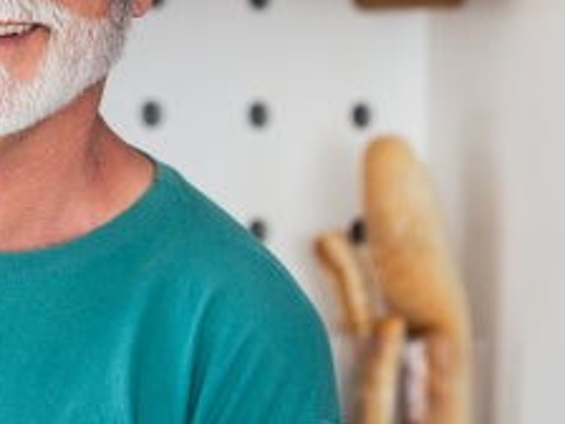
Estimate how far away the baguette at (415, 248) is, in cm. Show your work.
Endpoints: (377, 137), (433, 332)
Real span ≈ 23.0 cm
Apparent span = sqrt((433 - 377)^2 + (332 - 137)^2) = 203 px
Focal length ≈ 2700 px
Depth = focal length * real span / apparent span = 2700 * 23.0 / 203 = 305.9 cm
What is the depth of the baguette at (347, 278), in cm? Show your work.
Endpoints: (327, 230), (366, 337)
Real span ≈ 13.1 cm
Apparent span = sqrt((366 - 327)^2 + (337 - 230)^2) = 114 px
Depth = focal length * real span / apparent span = 2700 * 13.1 / 114 = 310.3 cm
